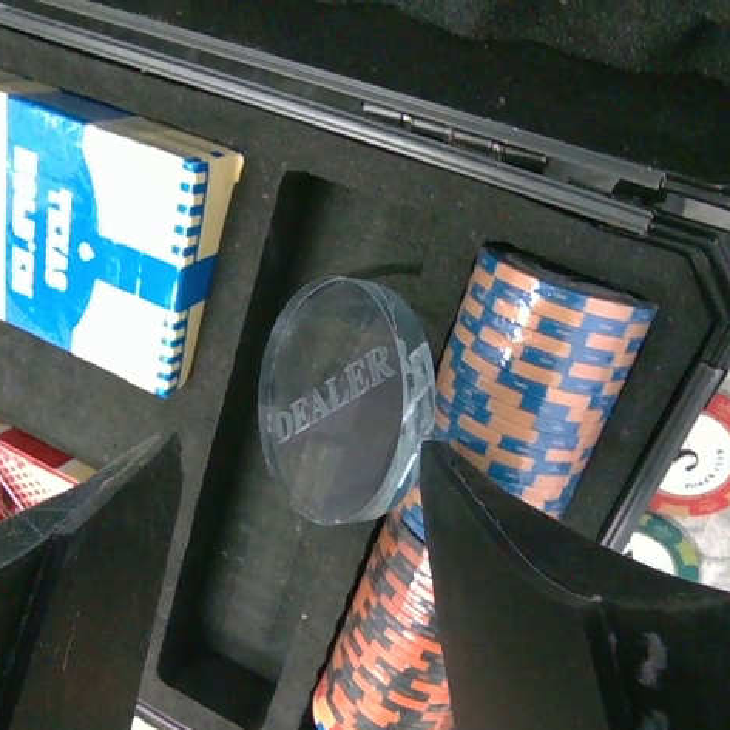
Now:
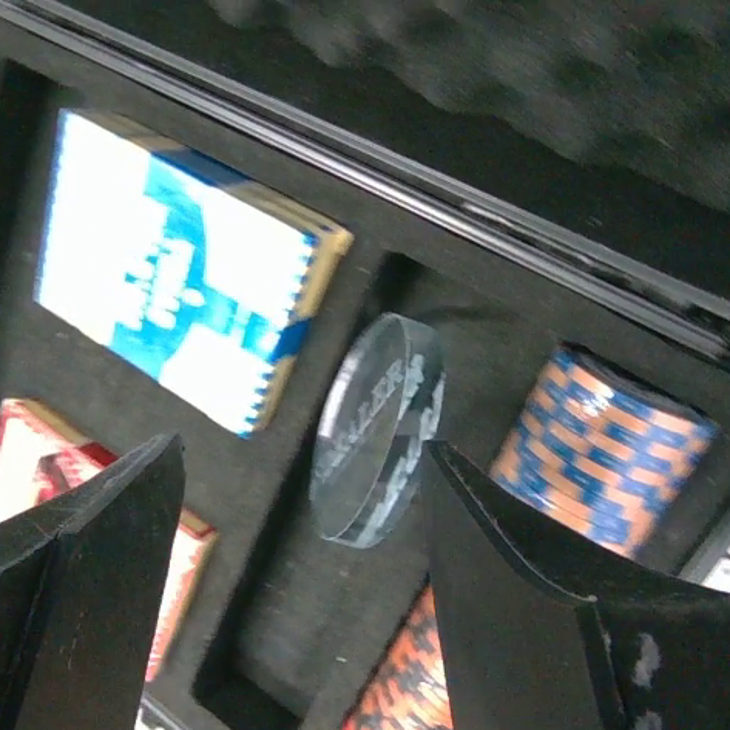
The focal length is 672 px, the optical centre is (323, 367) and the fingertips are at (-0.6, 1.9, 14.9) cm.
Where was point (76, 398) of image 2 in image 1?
out of view
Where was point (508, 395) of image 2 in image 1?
[437, 309]
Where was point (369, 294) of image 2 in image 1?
[274, 219]
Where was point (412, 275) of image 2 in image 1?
[324, 196]
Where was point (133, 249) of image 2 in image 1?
[13, 208]
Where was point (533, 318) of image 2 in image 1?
[451, 221]
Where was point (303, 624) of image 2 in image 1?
[265, 587]
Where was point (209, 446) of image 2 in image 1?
[133, 414]
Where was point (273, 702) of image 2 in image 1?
[246, 672]
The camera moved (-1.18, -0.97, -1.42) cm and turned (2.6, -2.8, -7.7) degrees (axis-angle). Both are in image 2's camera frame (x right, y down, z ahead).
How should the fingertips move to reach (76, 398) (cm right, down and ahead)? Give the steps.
In image 1: out of view, so can't triangulate
Estimated depth ≈ 23.6 cm
Right of the camera = (x - centre x) · depth / focal length = (76 - 323) · 23.6 / 672 = -8.7 cm
Down from the camera = (y - centre y) · depth / focal length = (398 - 367) · 23.6 / 672 = 1.1 cm
Offset = (right, down, depth) - fingertips = (-8.7, 1.1, 23.6) - (-0.6, 1.9, 14.9) = (-8.1, -0.8, 8.7) cm
Would the fingertips close on that exact spot? no
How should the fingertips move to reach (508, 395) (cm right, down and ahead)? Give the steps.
In image 1: (437, 309)
Lens distortion: small
With the camera's turn undone = (437, 309) rotated by (-2.6, 2.8, 7.7) degrees = (475, 357)
Shift in y = 357 - 395 = -38 px
Pixels from centre = 357 - 367 = -10 px
Depth = (focal length · move down - pixels from centre · move ahead) / shift = (672 · (-0.97) - (-10) · (-1.42)) / (-38) = (-651.84 - 14.2) / (-38) = -666.04 / (-38) = 17.5 cm
Right of the camera = (x - centre x) · depth / focal length = (508 - 323) · 17.5 / 672 = 4.8 cm
Down from the camera = (y - centre y) · depth / focal length = (395 - 367) · 17.5 / 672 = 0.7 cm
Offset = (right, down, depth) - fingertips = (4.8, 0.7, 17.5) - (-0.6, 1.9, 14.9) = (5.4, -1.2, 2.6) cm
Would the fingertips close on that exact spot? no
